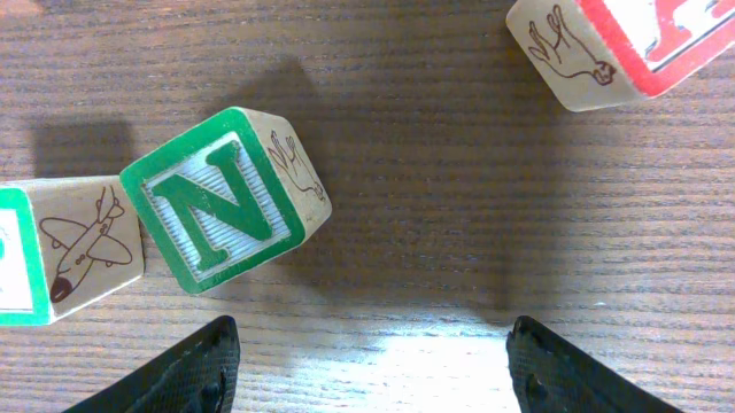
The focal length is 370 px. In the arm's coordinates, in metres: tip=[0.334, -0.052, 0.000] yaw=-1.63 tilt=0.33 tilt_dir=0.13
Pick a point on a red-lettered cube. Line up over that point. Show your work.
Red-lettered cube: pixel (620, 47)
Spot straight below the gripper: (369, 319)
Gap right in the picture ≈ 0.045 m
Gap up in the picture ≈ 0.065 m
Picture right, in the arm's axes = (cos(yaw), sin(yaw)) = (cos(-1.63), sin(-1.63)) = (-0.059, -0.998)
Picture up, in the arm's axes = (-sin(yaw), cos(yaw)) = (0.998, -0.059)
Move = gap right * picture right + gap up * picture up = 0.045 * (-0.059, -0.998) + 0.065 * (0.998, -0.059) = (0.062, -0.049) m
New position = tip + move = (0.334, -0.052) + (0.062, -0.049) = (0.396, -0.101) m
Distance to move = sqrt(0.062^2 + (-0.049)^2) = 0.079 m
Lined up before the move (within 0.02 m)? 0.079 >= 0.02, so no
